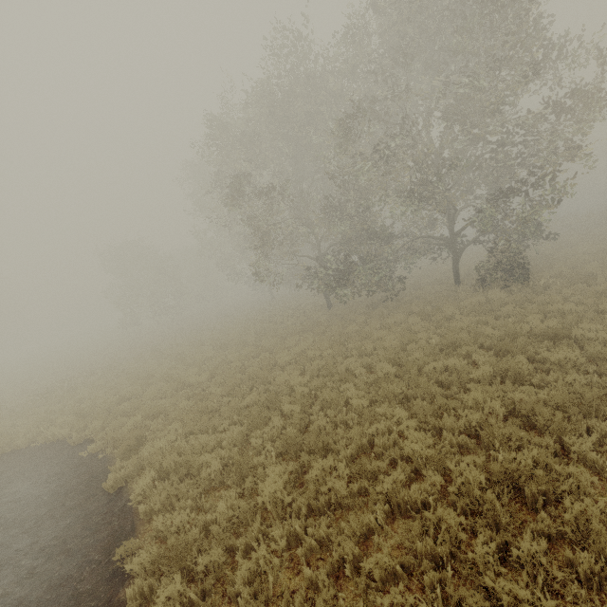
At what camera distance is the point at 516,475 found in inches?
185

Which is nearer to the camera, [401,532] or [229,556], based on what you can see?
[401,532]

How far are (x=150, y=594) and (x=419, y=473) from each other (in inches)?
191

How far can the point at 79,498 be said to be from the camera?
7.84 meters

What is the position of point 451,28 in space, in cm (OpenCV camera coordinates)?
(719, -1330, 1470)

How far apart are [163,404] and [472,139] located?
1889 centimetres

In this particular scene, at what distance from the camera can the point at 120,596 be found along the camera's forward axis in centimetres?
488

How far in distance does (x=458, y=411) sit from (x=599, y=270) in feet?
47.4

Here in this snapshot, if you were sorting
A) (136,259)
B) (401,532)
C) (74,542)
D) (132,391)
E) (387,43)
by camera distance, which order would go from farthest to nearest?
(136,259) → (387,43) → (132,391) → (74,542) → (401,532)

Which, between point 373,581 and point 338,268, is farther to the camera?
point 338,268

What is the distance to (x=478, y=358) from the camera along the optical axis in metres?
9.45

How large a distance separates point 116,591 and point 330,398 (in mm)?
5680

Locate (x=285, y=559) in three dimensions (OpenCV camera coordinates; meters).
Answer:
(-0.28, 4.02, 4.77)

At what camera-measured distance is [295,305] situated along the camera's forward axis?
27.4 m

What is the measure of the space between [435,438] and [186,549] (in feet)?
16.0

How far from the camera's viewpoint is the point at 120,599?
15.8 ft

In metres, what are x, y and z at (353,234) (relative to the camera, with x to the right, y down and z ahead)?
(3.14, -4.33, 19.12)

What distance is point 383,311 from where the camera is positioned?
17203mm

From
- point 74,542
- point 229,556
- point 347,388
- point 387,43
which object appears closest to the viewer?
point 229,556

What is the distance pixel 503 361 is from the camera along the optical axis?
8141 mm

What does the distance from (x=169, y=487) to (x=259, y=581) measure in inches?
117

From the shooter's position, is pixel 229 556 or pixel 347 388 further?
pixel 347 388

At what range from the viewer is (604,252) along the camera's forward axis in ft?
59.4
